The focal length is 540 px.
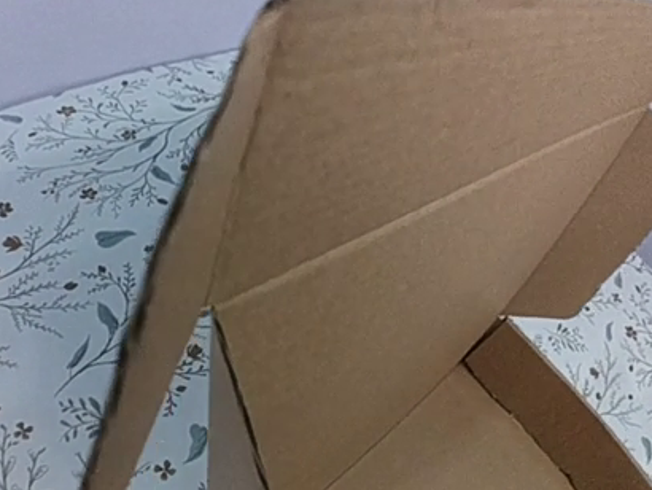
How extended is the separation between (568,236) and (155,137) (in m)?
0.376

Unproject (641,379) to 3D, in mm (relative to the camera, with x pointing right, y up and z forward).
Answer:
(324, -129, 478)

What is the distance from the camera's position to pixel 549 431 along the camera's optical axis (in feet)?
1.223

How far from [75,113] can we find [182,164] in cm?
13.0

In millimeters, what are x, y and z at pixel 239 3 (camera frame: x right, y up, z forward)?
(-98, 292, 605)

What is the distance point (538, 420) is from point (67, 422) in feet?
1.096

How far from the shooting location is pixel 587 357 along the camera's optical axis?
473mm

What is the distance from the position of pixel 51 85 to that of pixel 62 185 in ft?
0.494

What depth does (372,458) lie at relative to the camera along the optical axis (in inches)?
13.24

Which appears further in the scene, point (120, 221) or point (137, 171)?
point (137, 171)

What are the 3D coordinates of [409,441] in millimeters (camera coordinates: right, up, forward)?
(59, -133, 352)

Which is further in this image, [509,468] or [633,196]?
[509,468]

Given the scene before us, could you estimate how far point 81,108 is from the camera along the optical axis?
1.628ft

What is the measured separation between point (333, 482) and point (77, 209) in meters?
0.291

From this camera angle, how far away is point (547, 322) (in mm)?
488

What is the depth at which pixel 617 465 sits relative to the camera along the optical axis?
32.9 centimetres

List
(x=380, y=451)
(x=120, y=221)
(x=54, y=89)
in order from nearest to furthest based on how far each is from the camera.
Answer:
1. (x=380, y=451)
2. (x=120, y=221)
3. (x=54, y=89)

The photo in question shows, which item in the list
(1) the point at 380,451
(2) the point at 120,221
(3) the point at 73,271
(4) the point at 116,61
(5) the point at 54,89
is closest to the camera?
(1) the point at 380,451

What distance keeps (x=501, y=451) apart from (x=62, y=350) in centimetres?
32.1

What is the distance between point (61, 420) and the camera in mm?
296

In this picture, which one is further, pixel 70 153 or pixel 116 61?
pixel 116 61

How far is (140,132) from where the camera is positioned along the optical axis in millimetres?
495

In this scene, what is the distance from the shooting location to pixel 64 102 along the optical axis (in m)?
0.496
